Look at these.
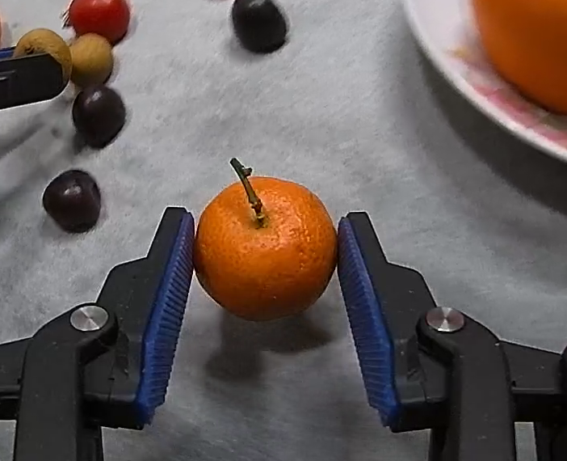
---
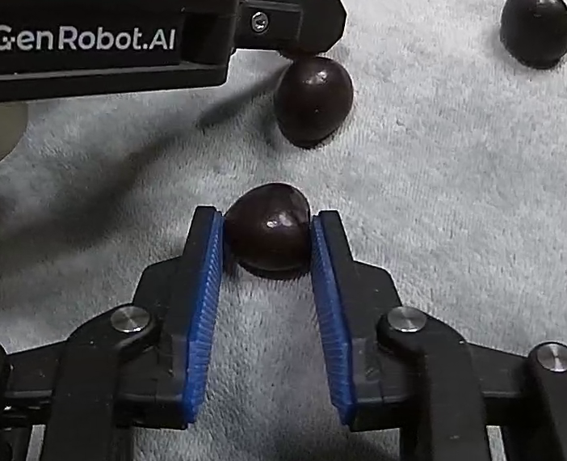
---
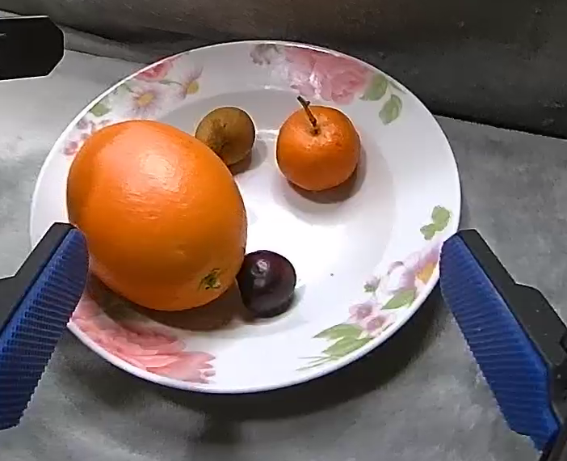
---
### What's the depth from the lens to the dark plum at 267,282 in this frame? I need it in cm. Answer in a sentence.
The photo places the dark plum at 267,282 at a depth of 18.6 cm.

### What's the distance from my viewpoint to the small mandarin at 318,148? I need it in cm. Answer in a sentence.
The photo places the small mandarin at 318,148 at a depth of 20.7 cm.

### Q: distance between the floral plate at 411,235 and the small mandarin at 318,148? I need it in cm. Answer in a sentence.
Going straight from the floral plate at 411,235 to the small mandarin at 318,148 covers 5.4 cm.

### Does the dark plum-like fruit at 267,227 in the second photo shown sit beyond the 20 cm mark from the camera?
No

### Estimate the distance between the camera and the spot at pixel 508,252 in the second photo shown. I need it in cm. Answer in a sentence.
In camera coordinates, the spot at pixel 508,252 in the second photo shown has a depth of 12.6 cm.

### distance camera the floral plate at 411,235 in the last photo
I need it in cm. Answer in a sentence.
The z-distance from the camera to the floral plate at 411,235 in the last photo is 19.0 cm.

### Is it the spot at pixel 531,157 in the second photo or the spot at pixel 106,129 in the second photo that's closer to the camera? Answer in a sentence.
Depth-wise, of the spot at pixel 531,157 in the second photo and the spot at pixel 106,129 in the second photo, the nearer is the spot at pixel 531,157 in the second photo.

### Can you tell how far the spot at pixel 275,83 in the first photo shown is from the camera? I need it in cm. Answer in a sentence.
Looking through the camera, the spot at pixel 275,83 in the first photo shown is about 19.8 cm away.

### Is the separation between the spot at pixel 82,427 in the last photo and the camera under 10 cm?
No

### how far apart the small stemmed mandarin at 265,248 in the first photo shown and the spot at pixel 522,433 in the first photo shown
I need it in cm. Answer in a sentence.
Measured in 3D, the distance from the small stemmed mandarin at 265,248 in the first photo shown to the spot at pixel 522,433 in the first photo shown is 9.2 cm.

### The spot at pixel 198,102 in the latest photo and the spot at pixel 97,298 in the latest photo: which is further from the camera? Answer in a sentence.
When the spot at pixel 198,102 in the latest photo and the spot at pixel 97,298 in the latest photo are compared by camera distance, the farther is the spot at pixel 198,102 in the latest photo.

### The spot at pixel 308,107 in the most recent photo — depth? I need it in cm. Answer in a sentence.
The distance between the lens and the spot at pixel 308,107 in the most recent photo is 21.7 cm.

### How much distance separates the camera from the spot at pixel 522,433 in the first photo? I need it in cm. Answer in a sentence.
The distance between the lens and the spot at pixel 522,433 in the first photo is 12.3 cm.

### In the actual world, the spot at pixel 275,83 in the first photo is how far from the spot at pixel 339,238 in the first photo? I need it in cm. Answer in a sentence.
The distance separating the spot at pixel 275,83 in the first photo and the spot at pixel 339,238 in the first photo is roughly 10.2 cm.

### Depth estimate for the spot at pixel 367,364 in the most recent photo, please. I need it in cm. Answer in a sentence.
The depth of the spot at pixel 367,364 in the most recent photo is 18.5 cm.

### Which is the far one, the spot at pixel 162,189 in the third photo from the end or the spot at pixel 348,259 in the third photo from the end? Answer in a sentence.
In terms of distance to the camera, between the spot at pixel 162,189 in the third photo from the end and the spot at pixel 348,259 in the third photo from the end the larger belongs to the spot at pixel 162,189 in the third photo from the end.

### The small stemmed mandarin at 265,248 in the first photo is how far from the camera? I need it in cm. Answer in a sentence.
The camera sees the small stemmed mandarin at 265,248 in the first photo at a depth of 11.4 cm.

